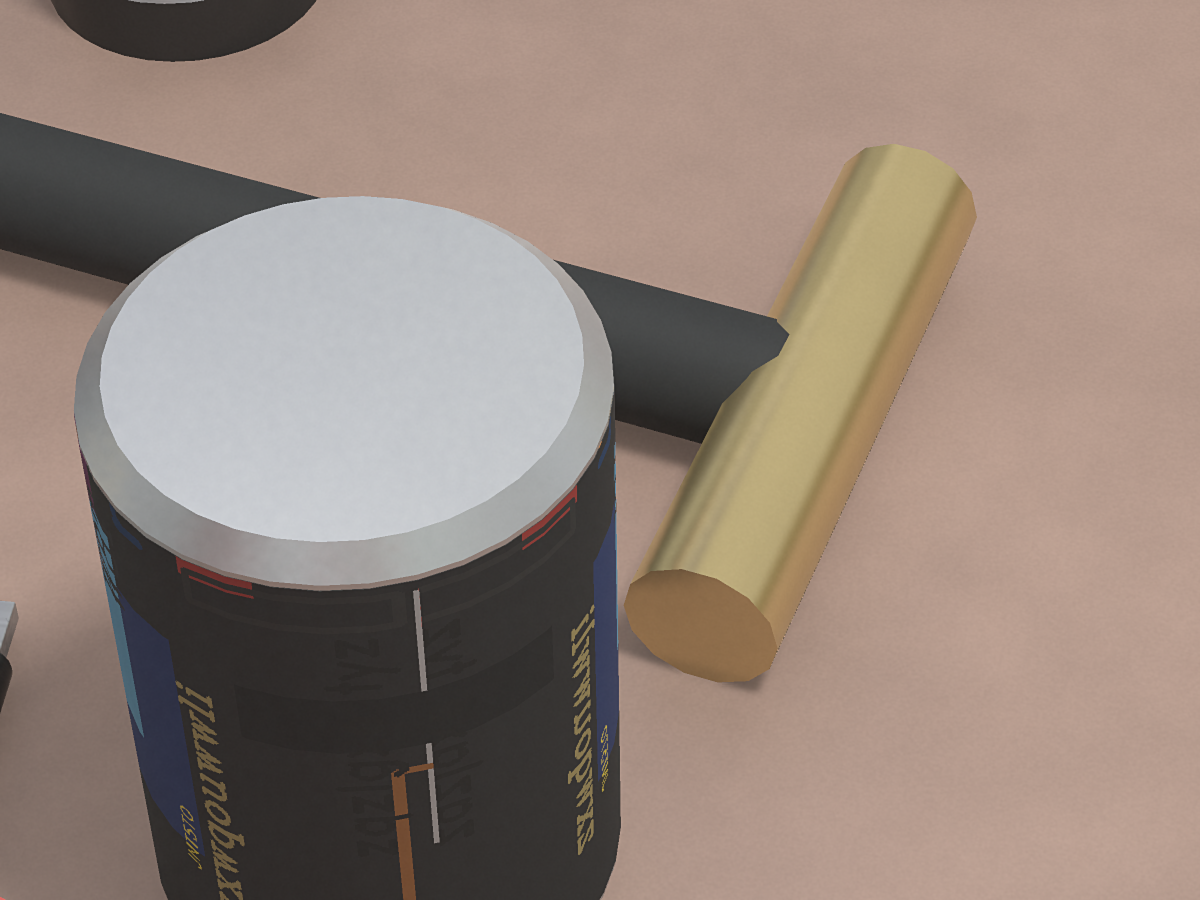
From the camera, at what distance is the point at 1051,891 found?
0.524m

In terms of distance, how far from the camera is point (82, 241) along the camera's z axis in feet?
1.986

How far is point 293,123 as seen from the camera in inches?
25.63

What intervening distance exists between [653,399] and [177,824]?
13.0 centimetres

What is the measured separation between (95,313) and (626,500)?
109 millimetres

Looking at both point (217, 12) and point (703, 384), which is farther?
point (217, 12)

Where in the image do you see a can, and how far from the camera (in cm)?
(362, 557), 43.0 cm

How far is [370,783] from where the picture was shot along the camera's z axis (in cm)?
46.1

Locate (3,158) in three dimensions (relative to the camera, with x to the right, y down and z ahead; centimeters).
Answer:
(-11.0, -5.4, 60.9)

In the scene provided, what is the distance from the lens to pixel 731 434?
21.99 inches

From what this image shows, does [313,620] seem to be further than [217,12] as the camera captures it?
No

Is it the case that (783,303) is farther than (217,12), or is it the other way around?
(217,12)

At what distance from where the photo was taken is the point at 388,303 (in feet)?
1.507

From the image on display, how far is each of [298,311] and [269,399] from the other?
0.017 metres

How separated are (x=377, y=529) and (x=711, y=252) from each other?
0.206 meters

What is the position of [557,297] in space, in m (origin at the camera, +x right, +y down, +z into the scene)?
(-0.006, -0.021, 0.460)

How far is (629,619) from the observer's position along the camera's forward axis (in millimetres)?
551

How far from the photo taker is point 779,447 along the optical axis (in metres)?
0.554
